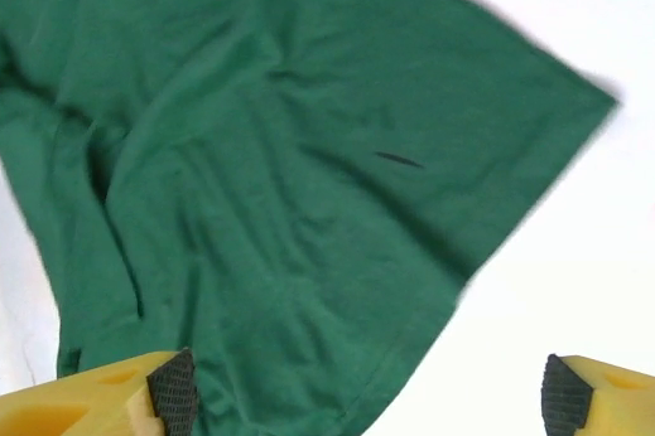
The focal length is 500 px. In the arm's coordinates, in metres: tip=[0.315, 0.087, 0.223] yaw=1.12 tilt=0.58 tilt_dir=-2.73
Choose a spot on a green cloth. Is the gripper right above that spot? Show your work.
Green cloth: at (268, 140)
Where the gripper would land: (531, 227)
Error right in the picture ≈ -0.181 m
Error up in the picture ≈ 0.049 m
Picture right, in the arm's axes = (cos(yaw), sin(yaw)) = (cos(1.12), sin(1.12)) = (0.436, 0.900)
Picture up, in the arm's axes = (-sin(yaw), cos(yaw)) = (-0.900, 0.436)
Move = error right * picture right + error up * picture up = -0.181 * (0.436, 0.900) + 0.049 * (-0.900, 0.436) = (-0.123, -0.142) m
New position = tip + move = (0.315, 0.087) + (-0.123, -0.142) = (0.192, -0.055) m
Distance to move = sqrt((-0.123)^2 + (-0.142)^2) = 0.188 m
Lined up (within 0.02 m)? 0.188 >= 0.02, so no
